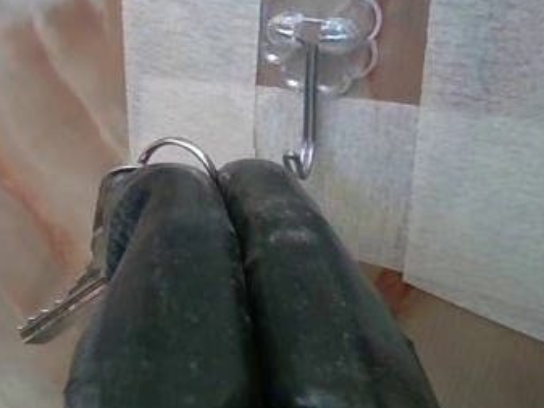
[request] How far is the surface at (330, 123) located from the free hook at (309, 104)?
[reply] 0.5cm.
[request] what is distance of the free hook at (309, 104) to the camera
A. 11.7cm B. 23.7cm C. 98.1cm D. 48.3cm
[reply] A. 11.7cm
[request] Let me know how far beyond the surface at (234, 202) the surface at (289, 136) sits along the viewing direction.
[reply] 2.9cm.
